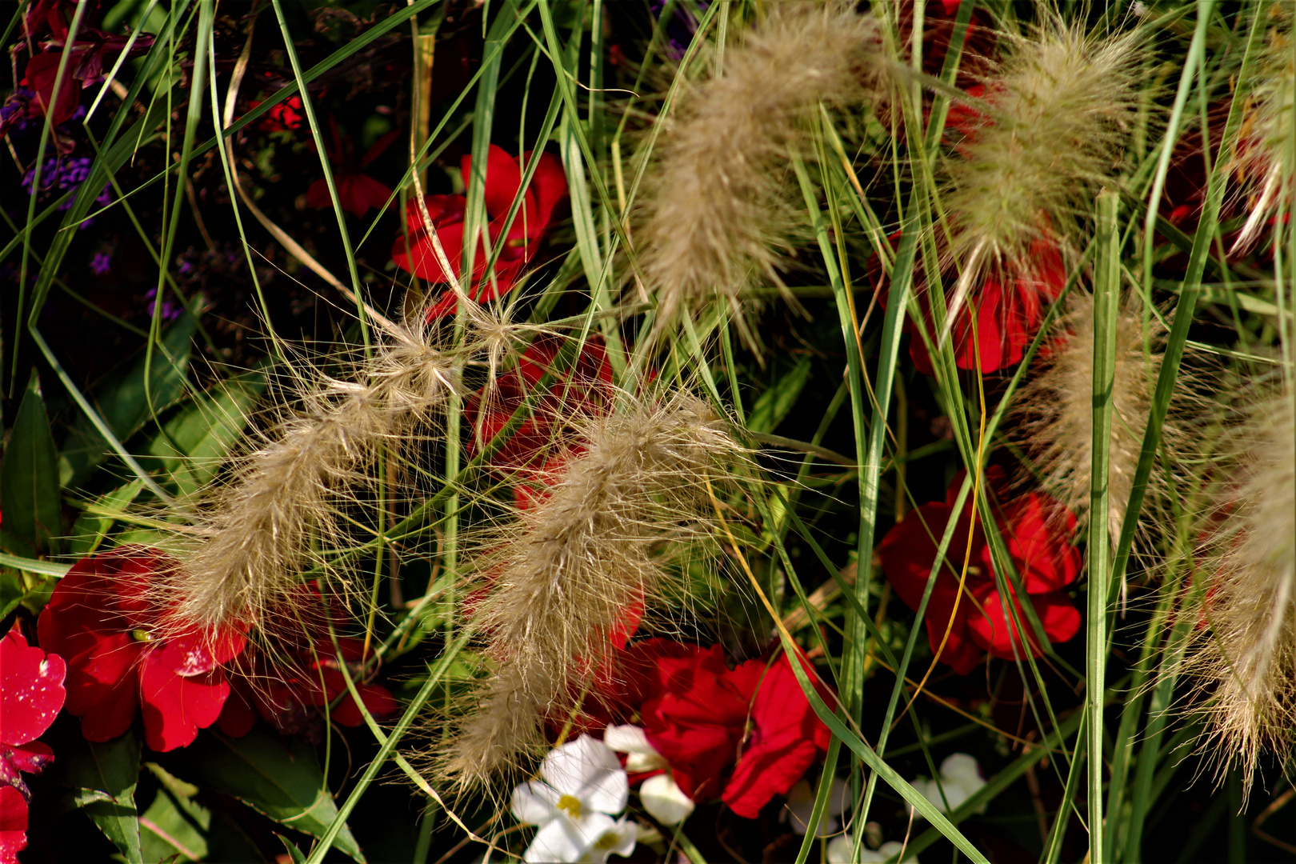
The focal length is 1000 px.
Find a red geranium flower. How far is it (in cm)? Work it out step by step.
Location: (982, 591)
Endpoints: (883, 570), (1074, 578)
Span in pixels = √((1074 − 883)² + (578 − 570)²) = 191 px
Actual span ≈ 4.5 cm
Depth = focal length × actual span / span in pixels = 1000 × 4.5 / 191 = 23.6 cm
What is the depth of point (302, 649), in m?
0.241
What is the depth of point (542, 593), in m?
0.197
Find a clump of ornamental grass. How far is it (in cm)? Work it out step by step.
Location: (582, 569)
Endpoints: (450, 778), (691, 394)
Span in pixels = √((691 − 450)² + (778 − 394)²) = 453 px
Actual span ≈ 9.3 cm
Depth = focal length × actual span / span in pixels = 1000 × 9.3 / 453 = 20.5 cm
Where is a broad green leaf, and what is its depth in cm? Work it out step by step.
Location: (129, 402)
Endpoints: (60, 476), (194, 326)
Span in pixels = √((194 − 60)² + (476 − 326)²) = 201 px
Actual span ≈ 5.2 cm
Depth = focal length × actual span / span in pixels = 1000 × 5.2 / 201 = 25.9 cm
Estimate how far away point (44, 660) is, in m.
0.217
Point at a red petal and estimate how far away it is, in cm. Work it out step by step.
Location: (1006, 629)
Endpoints: (968, 631), (1078, 617)
Span in pixels = √((1078 − 968)² + (631 − 617)²) = 111 px
Actual span ≈ 2.6 cm
Depth = focal length × actual span / span in pixels = 1000 × 2.6 / 111 = 23.4 cm
